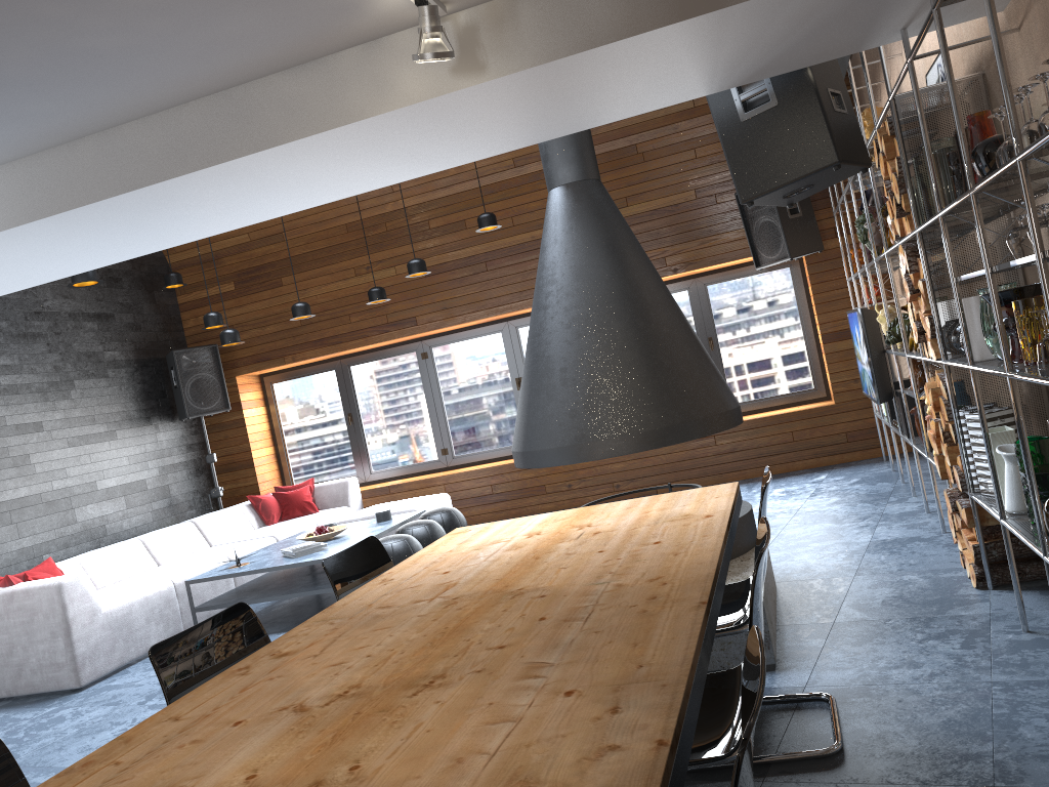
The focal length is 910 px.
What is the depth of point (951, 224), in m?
4.021
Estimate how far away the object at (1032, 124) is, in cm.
244.4
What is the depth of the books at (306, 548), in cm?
627.3
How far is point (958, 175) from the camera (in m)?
3.335
